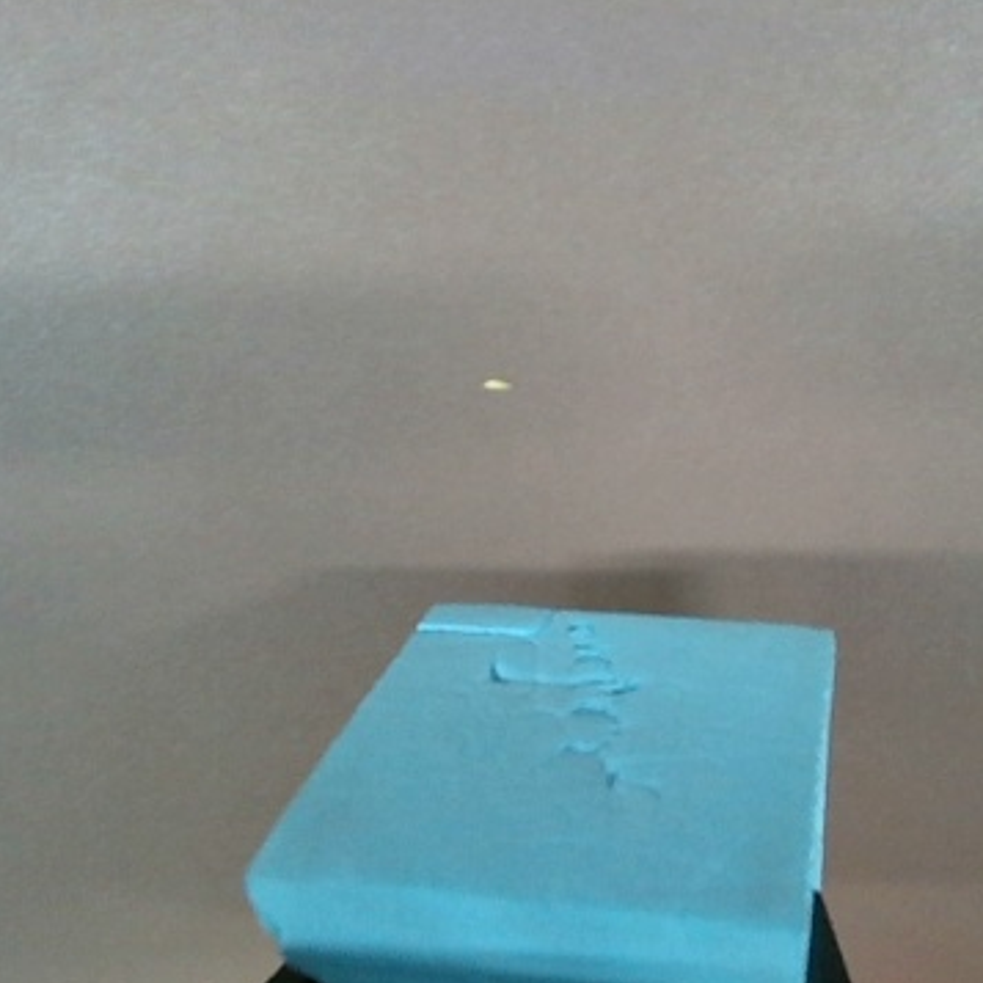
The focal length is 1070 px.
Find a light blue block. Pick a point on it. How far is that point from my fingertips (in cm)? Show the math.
Where the fingertips would meet: at (580, 974), depth ≈ 16.4 cm
Light blue block: at (543, 874), depth ≈ 11.3 cm
Ahead = object depth − fingertip depth = 11.3 − 16.4 = -5.1 cm
Right of the fingertips ≈ -0.1 cm
Down from the fingertips ≈ -3.0 cm
Distance = √(ahead² + right² + down²) = √((-5.1)² + (-0.1)² + (-3.0)²) = 5.9 cm
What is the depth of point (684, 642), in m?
0.151
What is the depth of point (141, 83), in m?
0.181
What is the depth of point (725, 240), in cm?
18.7
